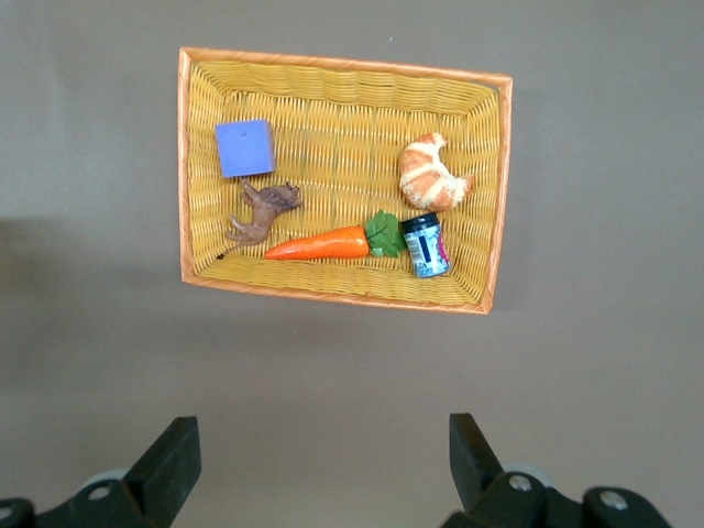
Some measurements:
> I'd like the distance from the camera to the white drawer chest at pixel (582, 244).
I can't see the white drawer chest here.
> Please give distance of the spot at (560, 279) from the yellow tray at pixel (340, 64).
Approx. 0.400 metres.
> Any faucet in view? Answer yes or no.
No.
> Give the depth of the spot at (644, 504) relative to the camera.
Approx. 0.095 metres.
